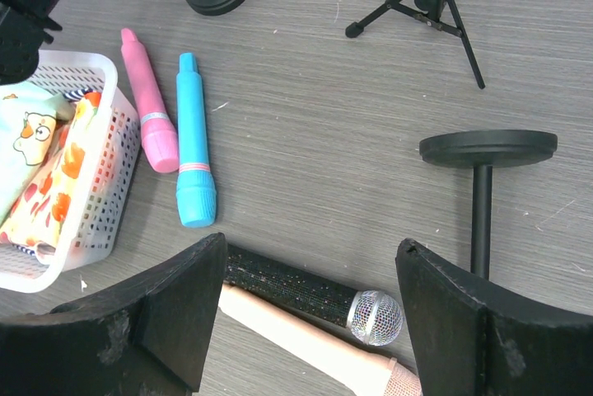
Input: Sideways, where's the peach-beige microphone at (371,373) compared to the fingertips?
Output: That's 52 millimetres right.
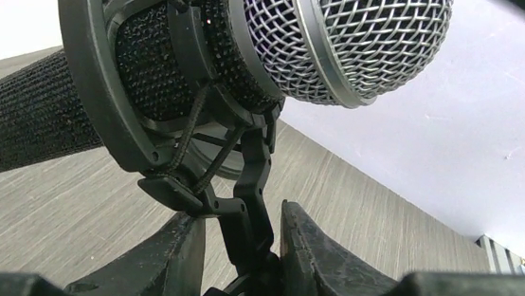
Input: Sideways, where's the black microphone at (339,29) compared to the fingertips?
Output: That's 23 millimetres right.
